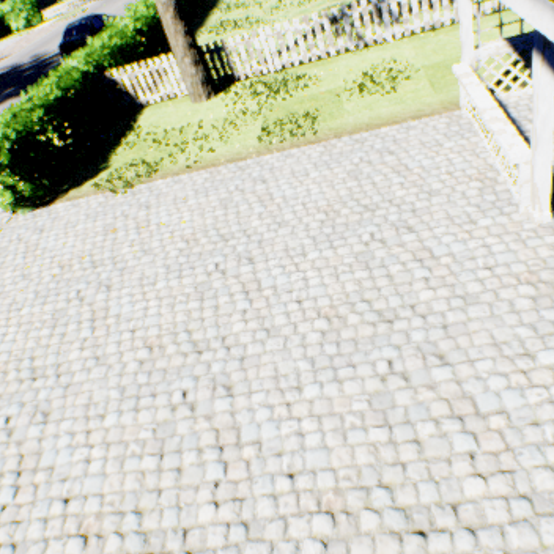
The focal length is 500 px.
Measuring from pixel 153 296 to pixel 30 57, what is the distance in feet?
95.1

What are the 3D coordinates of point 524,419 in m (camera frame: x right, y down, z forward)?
(2.35, 1.35, 4.70)

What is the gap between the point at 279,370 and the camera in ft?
19.9

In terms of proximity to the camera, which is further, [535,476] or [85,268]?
[85,268]

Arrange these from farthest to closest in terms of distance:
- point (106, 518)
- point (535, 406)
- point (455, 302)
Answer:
point (455, 302) > point (106, 518) > point (535, 406)

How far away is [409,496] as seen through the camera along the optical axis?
449cm

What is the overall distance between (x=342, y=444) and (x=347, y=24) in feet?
41.2

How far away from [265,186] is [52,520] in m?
6.42

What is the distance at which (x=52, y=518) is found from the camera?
545cm

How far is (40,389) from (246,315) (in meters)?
2.99

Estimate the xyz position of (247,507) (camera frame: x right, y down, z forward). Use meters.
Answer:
(-0.27, 2.20, 4.88)

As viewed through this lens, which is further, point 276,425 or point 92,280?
point 92,280

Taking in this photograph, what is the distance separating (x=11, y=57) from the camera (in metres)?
32.5

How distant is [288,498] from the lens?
4.83 metres

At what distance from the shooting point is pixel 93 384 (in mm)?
6846

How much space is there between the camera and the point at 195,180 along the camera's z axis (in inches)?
426

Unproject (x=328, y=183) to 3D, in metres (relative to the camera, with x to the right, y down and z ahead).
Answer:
(0.95, -1.71, 9.12)

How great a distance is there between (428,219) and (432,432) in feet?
11.7

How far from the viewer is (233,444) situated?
5470 mm

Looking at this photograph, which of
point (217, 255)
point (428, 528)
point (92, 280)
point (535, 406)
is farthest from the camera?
point (92, 280)

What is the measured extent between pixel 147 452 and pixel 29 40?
39519 mm

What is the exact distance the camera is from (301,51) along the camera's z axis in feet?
47.6

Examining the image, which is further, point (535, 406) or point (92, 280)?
point (92, 280)
